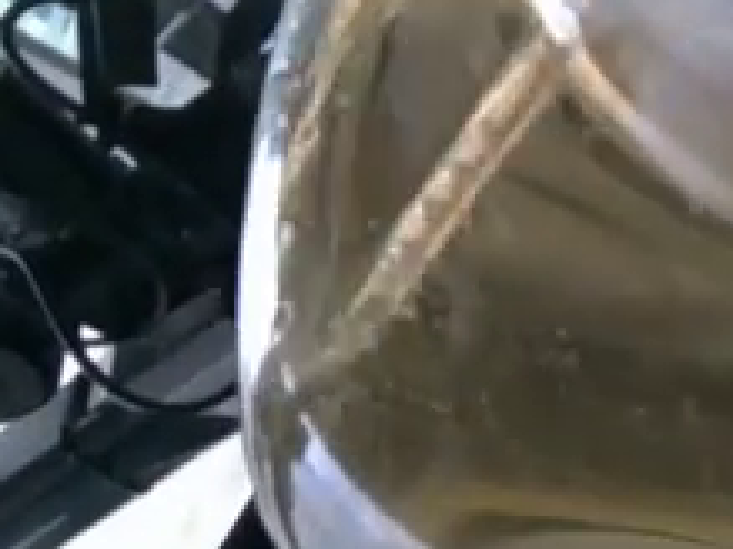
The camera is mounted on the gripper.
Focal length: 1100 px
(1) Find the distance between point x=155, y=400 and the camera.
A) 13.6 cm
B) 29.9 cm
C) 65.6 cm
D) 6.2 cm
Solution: C
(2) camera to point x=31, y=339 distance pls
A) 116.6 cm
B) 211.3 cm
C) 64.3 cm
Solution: C
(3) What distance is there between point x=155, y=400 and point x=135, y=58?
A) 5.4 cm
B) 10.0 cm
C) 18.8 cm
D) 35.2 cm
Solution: C
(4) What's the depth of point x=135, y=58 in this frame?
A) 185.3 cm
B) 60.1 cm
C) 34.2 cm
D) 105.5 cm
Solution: B
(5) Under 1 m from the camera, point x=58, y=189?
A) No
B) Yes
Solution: B
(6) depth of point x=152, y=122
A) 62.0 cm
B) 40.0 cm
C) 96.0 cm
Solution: A
